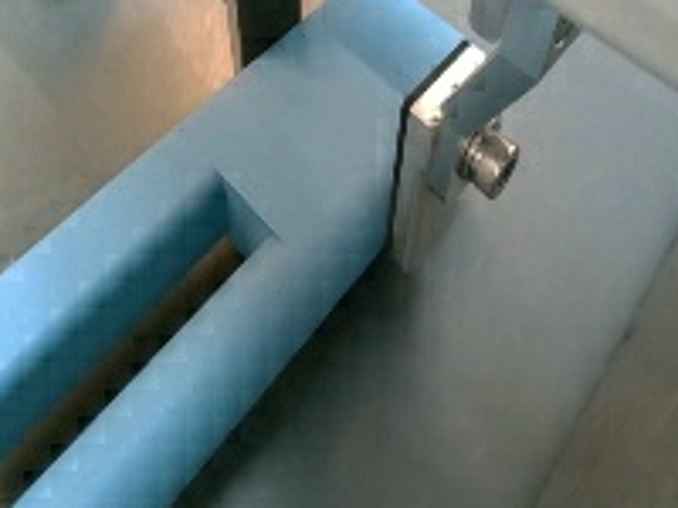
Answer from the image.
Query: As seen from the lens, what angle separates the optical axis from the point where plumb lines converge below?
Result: Around 35 deg
